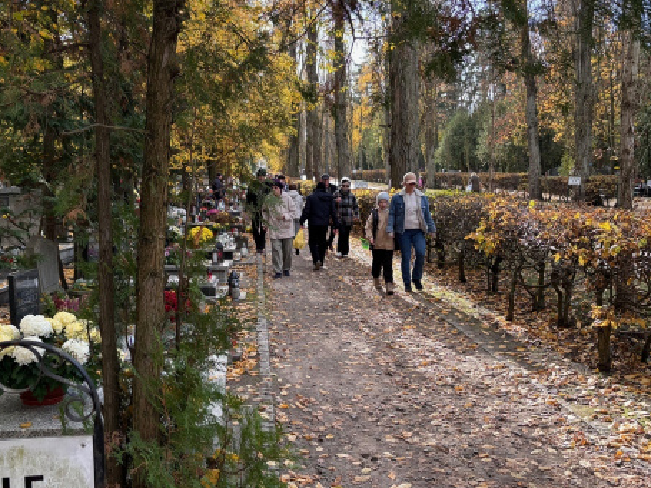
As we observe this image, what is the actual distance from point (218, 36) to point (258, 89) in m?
0.78

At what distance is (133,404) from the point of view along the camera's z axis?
2942 mm

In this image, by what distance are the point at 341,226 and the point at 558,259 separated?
8.65m

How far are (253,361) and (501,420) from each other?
2.80 metres

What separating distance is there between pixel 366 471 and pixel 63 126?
4309 millimetres

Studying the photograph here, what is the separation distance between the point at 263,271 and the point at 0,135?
34.9ft

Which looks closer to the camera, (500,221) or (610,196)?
(500,221)

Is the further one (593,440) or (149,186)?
(593,440)

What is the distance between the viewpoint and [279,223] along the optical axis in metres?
12.7

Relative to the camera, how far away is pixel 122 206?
3.24 m

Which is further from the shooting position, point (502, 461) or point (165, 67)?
point (502, 461)

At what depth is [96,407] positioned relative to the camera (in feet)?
8.34

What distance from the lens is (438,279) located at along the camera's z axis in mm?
12408

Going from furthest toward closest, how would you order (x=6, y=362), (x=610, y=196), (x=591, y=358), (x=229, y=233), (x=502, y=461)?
(x=610, y=196) > (x=229, y=233) > (x=591, y=358) > (x=502, y=461) > (x=6, y=362)

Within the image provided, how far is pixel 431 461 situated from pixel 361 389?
1.66 m

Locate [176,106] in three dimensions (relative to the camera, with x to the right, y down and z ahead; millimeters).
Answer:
(-751, -693, 3235)

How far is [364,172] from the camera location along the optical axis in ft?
258

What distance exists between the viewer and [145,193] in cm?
280

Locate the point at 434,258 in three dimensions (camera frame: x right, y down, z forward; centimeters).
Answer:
(236, 31, 1432)

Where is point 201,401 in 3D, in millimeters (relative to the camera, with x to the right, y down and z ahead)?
(-549, 693, 2836)

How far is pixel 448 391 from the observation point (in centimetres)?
633

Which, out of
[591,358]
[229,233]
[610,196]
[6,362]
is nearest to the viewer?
[6,362]

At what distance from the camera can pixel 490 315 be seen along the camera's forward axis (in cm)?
923
